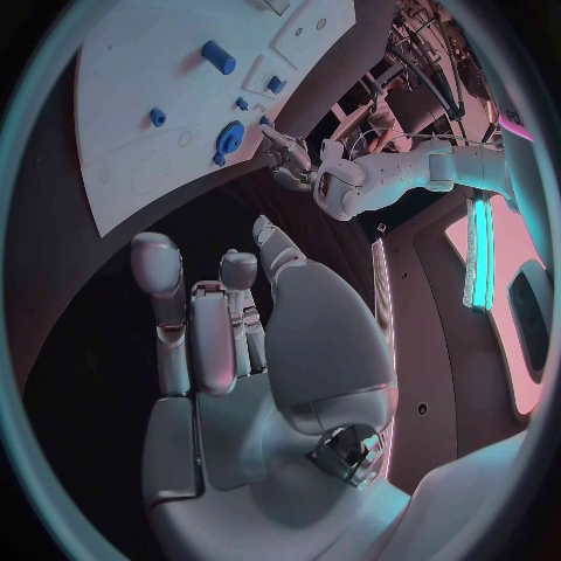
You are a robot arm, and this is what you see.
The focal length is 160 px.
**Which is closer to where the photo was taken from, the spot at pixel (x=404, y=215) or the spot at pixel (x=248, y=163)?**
The spot at pixel (x=248, y=163).

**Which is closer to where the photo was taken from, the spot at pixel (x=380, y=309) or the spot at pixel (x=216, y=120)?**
The spot at pixel (x=216, y=120).

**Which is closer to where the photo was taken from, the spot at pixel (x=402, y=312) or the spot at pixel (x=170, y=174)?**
The spot at pixel (x=170, y=174).

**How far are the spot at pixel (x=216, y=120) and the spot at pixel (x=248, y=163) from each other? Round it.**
24 cm.

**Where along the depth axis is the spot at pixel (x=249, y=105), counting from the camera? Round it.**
21 cm.

